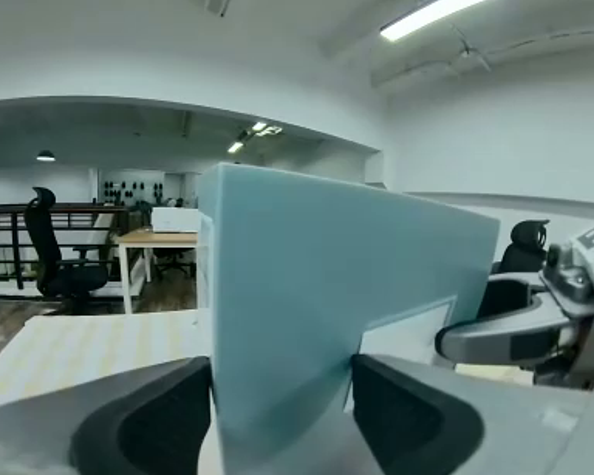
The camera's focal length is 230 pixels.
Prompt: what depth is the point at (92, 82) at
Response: 157 centimetres

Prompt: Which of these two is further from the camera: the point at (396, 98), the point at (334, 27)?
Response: The point at (396, 98)

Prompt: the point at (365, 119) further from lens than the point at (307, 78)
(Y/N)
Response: Y

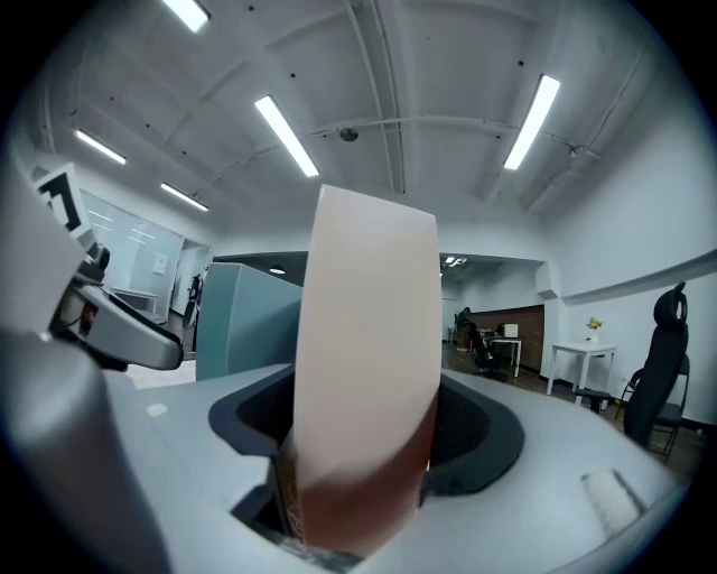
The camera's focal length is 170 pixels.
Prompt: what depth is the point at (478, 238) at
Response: 242 centimetres

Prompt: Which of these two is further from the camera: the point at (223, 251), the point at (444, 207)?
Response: The point at (223, 251)

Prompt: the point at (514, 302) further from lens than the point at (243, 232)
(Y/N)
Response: N

